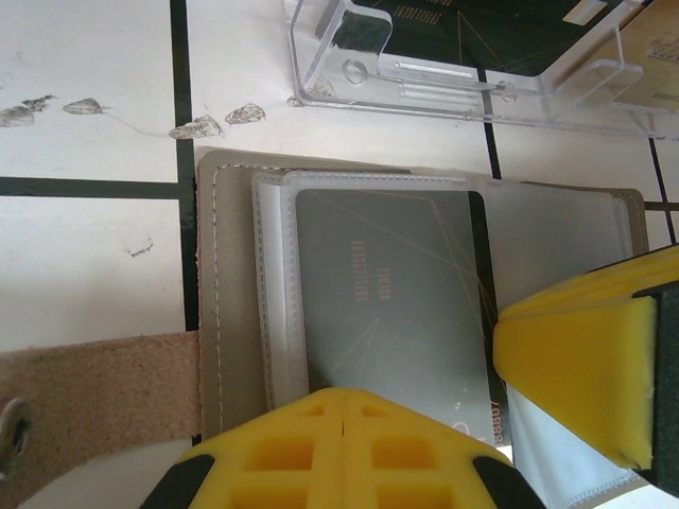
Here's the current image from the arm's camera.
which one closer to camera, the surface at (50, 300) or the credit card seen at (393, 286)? The surface at (50, 300), it seems.
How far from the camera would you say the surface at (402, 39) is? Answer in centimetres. Its depth is about 12.3 cm.
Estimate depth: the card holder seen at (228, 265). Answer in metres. I'd say 0.098 m.
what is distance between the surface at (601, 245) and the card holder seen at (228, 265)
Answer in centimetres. About 12.2 cm, straight-line.
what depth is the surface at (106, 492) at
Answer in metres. It's 0.081 m away.
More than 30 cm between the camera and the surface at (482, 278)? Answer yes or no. no
